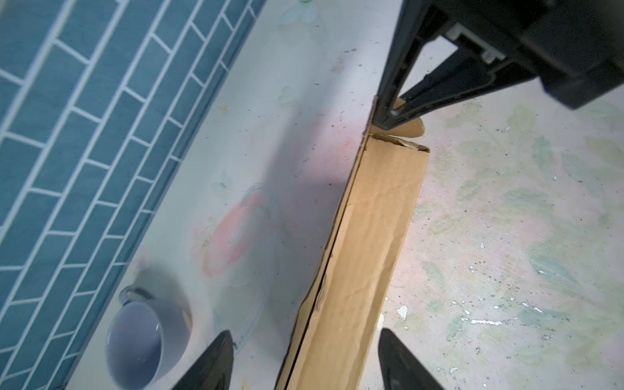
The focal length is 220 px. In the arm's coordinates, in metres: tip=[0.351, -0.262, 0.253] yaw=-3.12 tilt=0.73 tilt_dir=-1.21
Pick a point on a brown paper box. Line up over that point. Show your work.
Brown paper box: pixel (341, 306)
Where the gripper would land: (333, 300)
Gap right in the image ~ 0.006 m
Gap up in the image ~ -0.005 m
Image right, in the arm's axes = (cos(yaw), sin(yaw)) = (cos(-3.12), sin(-3.12)) = (-1.000, -0.022)
Image up, in the arm's axes = (-sin(yaw), cos(yaw)) = (0.022, -1.000)
Move = gap right * image right + gap up * image up = 0.006 * (-1.000, -0.022) + (-0.005) * (0.022, -1.000) = (-0.006, 0.005) m
Goal = tip + move = (0.351, -0.262) + (-0.006, 0.005) = (0.345, -0.257) m
Length of the move = sqrt((-0.006)**2 + 0.005**2) = 0.008 m
Already lined up (within 0.02 m)? 0.008 < 0.02, so yes
